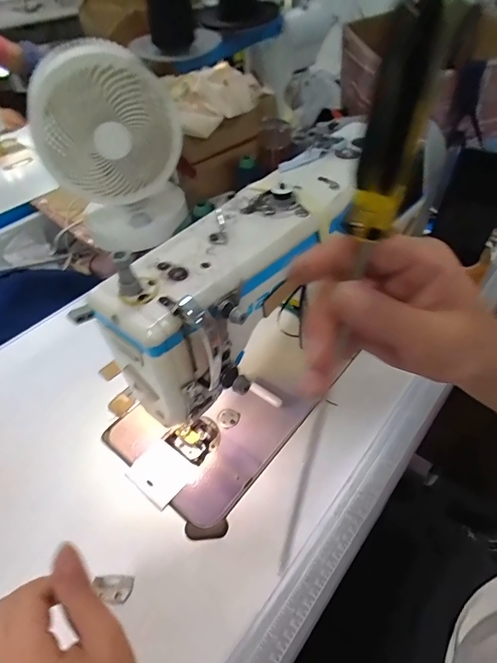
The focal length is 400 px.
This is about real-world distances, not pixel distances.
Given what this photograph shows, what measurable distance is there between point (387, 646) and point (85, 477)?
17.18 inches

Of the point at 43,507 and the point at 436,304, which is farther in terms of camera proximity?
the point at 43,507

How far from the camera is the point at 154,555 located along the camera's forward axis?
0.39m

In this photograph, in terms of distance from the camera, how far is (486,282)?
62.5 centimetres

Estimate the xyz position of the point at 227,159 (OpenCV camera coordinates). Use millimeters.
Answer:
(-39, -322, 751)

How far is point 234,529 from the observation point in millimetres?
400

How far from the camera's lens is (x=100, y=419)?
19.49 inches

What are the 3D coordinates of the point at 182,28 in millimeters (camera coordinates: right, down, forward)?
(-90, -416, 551)

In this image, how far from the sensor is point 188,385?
0.35 meters

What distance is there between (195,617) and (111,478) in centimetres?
16.9

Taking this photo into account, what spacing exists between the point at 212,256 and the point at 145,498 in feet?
0.88

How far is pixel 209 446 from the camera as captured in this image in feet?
1.54

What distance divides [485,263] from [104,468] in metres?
0.56

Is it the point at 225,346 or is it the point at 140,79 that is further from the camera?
the point at 140,79

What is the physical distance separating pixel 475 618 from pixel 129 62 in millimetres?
833

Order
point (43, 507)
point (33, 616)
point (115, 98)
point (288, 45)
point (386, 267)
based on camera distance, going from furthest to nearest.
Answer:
point (288, 45), point (115, 98), point (43, 507), point (33, 616), point (386, 267)

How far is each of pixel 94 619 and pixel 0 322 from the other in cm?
52.0

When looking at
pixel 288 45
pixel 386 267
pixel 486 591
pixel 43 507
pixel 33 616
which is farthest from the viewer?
pixel 288 45

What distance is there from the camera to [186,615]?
0.35 metres

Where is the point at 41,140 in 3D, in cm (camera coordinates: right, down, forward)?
(-30.7, -28.3, 59.5)

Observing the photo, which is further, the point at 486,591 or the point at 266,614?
the point at 486,591

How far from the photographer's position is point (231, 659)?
33.0 cm

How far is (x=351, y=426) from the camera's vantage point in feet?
1.58
